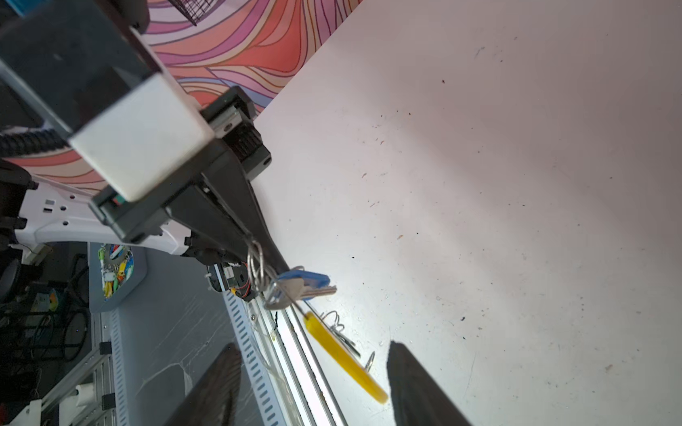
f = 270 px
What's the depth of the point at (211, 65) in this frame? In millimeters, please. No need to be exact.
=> About 568 millimetres
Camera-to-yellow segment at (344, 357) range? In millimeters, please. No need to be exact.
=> About 119 millimetres
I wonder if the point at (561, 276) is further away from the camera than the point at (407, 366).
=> Yes
